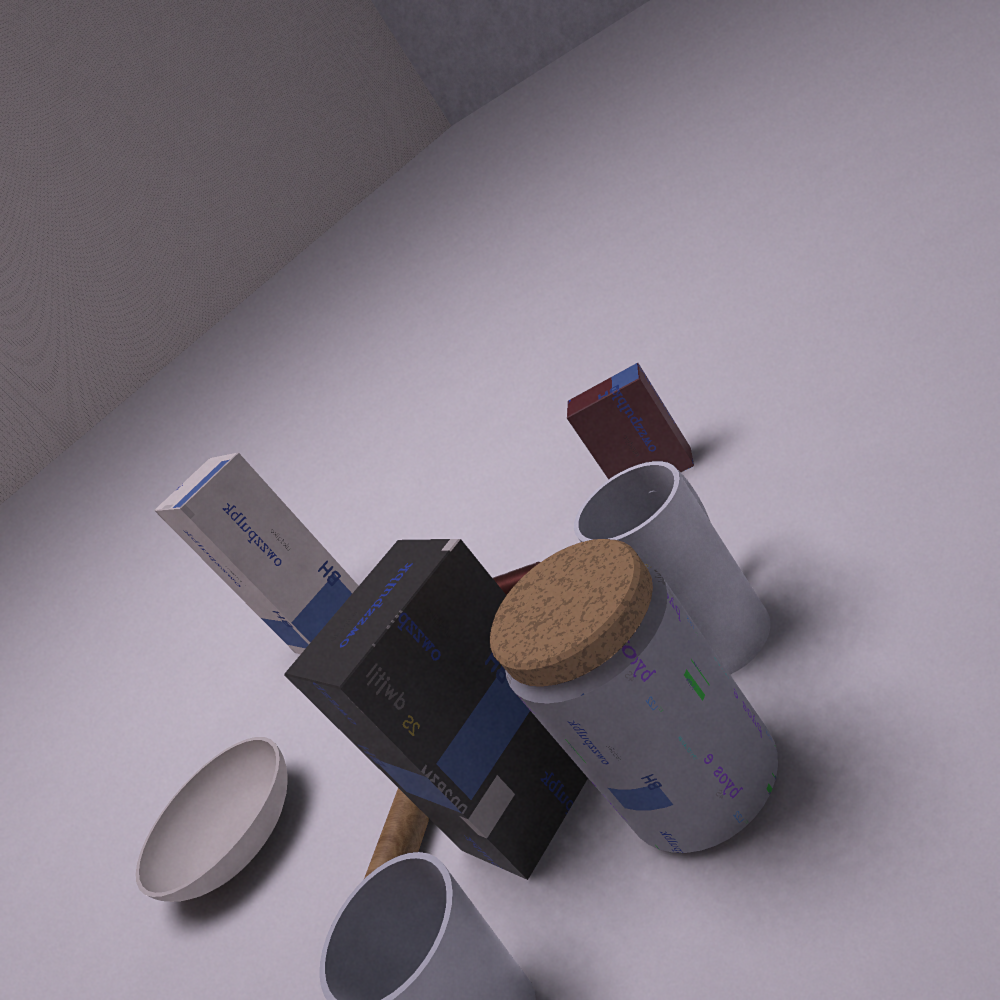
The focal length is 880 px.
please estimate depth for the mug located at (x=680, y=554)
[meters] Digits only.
0.461

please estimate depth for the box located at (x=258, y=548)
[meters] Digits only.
0.762

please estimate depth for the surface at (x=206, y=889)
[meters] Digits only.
0.595

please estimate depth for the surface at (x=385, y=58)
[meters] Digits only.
4.741

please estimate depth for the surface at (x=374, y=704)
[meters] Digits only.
0.413

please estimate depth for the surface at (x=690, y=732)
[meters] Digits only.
0.384

